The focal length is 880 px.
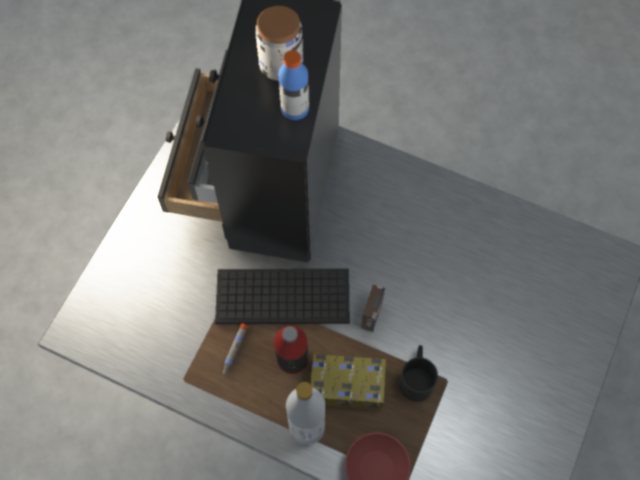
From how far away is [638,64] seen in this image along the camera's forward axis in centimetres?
312.3

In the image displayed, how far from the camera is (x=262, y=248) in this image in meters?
2.012

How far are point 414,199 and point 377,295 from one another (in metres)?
0.311

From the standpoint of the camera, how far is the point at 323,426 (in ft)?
5.913

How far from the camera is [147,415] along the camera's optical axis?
2.610m

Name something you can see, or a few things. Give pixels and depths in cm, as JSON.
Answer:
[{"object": "mug", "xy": [418, 378], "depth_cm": 191.6}, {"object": "box", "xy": [372, 308], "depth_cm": 189.2}]

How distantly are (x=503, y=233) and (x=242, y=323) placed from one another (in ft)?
2.111

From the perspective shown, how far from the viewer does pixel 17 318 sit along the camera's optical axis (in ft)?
8.983

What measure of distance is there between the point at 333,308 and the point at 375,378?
0.198m

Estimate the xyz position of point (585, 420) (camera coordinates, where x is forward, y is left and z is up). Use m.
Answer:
(1.881, -0.567, -0.385)

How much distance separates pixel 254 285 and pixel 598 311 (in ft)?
2.551

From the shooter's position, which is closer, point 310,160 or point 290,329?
point 310,160

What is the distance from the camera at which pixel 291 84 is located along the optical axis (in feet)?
5.081

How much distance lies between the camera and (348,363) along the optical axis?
187.5 cm

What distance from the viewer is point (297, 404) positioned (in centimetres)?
166.1

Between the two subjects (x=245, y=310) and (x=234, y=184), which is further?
(x=245, y=310)

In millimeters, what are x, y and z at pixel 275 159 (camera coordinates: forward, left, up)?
(1622, 82, 148)

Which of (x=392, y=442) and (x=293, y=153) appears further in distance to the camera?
(x=392, y=442)
